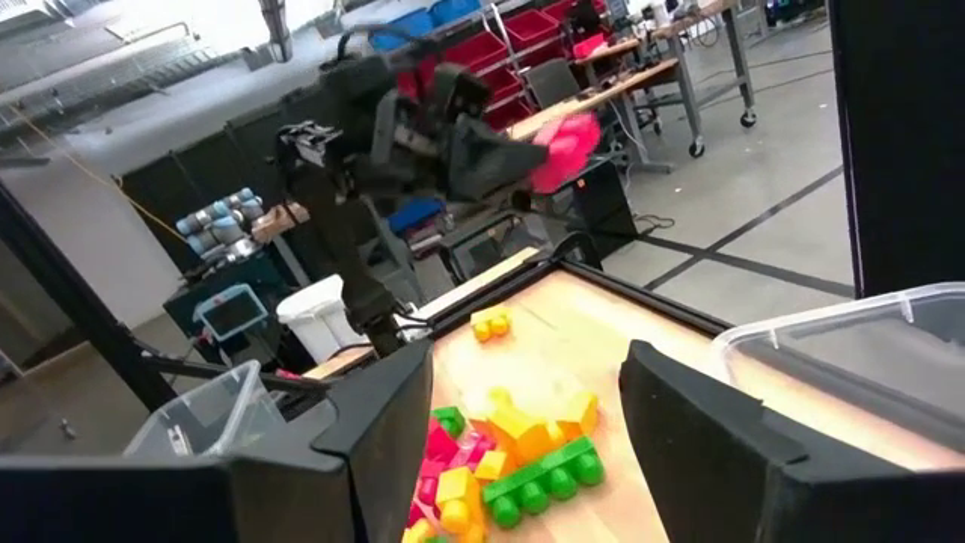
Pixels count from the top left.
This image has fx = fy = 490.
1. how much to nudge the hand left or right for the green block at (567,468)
0.075 m right.
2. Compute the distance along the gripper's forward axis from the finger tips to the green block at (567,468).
0.302 m.
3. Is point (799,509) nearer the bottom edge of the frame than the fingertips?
Yes.
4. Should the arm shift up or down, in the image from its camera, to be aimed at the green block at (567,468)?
Down.
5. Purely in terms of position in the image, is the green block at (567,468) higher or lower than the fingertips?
Lower.
